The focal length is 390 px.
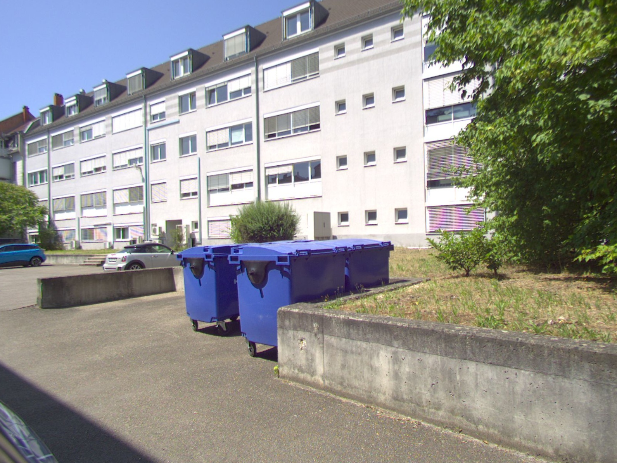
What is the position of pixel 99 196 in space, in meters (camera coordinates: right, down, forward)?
(-18.49, -2.97, 34.94)

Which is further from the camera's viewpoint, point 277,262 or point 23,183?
point 23,183

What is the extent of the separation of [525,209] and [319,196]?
16412 mm

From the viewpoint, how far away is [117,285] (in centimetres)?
962

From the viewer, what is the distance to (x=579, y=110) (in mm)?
4178

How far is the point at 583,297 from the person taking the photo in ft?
12.4

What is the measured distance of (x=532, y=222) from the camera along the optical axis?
7.10 meters

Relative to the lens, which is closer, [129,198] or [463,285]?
[463,285]

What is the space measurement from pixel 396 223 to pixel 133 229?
22580 mm

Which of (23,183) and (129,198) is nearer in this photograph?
(129,198)

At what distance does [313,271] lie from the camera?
432 cm

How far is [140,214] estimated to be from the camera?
104 feet

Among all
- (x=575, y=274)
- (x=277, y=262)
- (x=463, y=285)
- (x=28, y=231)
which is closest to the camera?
(x=277, y=262)

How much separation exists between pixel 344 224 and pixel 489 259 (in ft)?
52.2

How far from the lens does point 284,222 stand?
18.4 meters

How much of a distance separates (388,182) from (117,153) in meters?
24.8

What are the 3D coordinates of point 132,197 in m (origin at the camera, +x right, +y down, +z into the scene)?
(-14.62, -2.77, 32.67)

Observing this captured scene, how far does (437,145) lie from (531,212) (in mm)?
13036

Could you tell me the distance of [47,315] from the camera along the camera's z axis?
7.74m

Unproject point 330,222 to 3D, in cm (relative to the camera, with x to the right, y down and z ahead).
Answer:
(94, -36, 1581)

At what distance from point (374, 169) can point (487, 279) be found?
15.2 meters

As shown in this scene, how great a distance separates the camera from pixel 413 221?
19.3 m

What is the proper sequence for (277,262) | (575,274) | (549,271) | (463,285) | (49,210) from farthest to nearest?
(49,210) > (549,271) > (575,274) > (463,285) > (277,262)
